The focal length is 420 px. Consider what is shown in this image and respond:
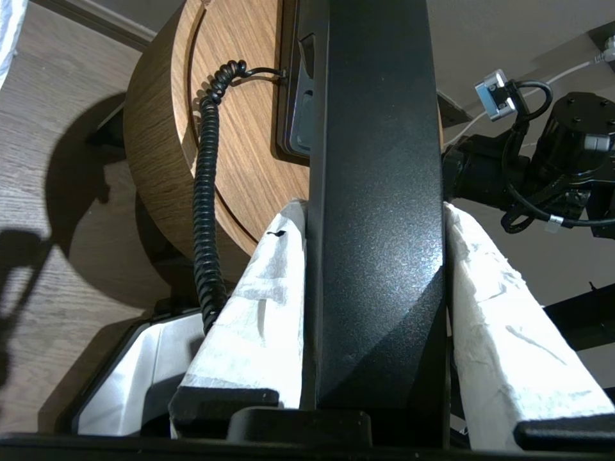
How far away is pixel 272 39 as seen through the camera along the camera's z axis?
0.45 m

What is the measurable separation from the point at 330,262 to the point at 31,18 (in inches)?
39.80

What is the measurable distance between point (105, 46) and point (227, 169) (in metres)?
0.71

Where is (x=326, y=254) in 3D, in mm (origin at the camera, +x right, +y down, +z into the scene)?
(4, 5, 95)

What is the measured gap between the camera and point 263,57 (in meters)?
0.44

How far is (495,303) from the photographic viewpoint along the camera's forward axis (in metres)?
0.08

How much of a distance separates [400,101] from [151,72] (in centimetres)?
35.0

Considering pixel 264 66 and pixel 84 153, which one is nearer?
pixel 264 66

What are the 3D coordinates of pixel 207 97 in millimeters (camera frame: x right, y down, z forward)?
(-90, -121, 383)

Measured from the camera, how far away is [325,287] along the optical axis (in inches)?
3.65

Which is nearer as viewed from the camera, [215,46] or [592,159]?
[592,159]

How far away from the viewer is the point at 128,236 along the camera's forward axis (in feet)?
3.10

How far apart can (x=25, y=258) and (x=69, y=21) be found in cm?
49.1

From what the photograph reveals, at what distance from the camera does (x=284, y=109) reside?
1.386 ft

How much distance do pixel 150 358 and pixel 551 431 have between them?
0.71m

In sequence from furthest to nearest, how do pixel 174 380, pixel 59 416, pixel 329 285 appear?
1. pixel 59 416
2. pixel 174 380
3. pixel 329 285

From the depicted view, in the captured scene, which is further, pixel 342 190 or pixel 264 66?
pixel 264 66

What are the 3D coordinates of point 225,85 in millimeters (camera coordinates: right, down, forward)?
(-75, -134, 390)

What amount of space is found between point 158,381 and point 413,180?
69.7 centimetres

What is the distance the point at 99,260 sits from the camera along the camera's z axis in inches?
35.65

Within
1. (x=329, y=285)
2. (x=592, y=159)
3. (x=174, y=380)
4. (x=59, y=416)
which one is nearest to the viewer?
(x=329, y=285)

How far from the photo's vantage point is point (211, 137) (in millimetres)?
376

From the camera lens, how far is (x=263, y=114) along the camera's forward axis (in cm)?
43.1
